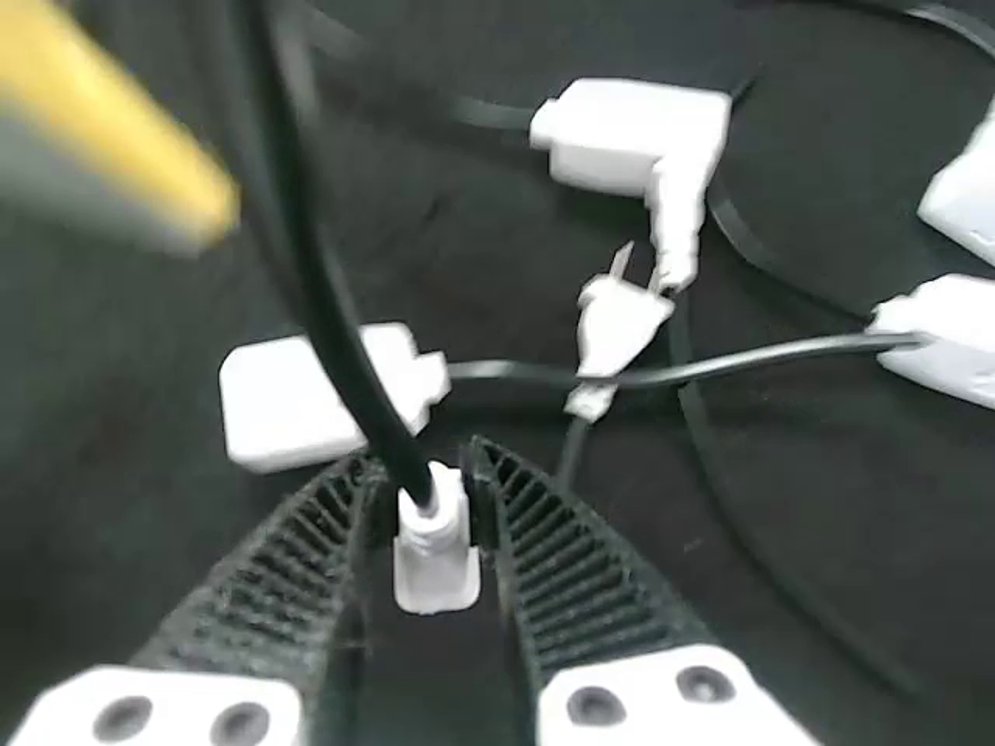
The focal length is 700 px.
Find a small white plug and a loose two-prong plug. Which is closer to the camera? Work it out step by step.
Small white plug: at (431, 547), depth ~ 12.2 cm
Loose two-prong plug: at (622, 319), depth ~ 20.5 cm
Compare the depths: 12.2 < 20.5
Closer: small white plug
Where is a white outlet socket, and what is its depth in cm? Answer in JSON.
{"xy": [303, 407], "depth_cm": 18.3}
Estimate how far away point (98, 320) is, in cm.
21.4
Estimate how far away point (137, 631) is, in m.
0.18
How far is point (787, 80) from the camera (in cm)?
25.4
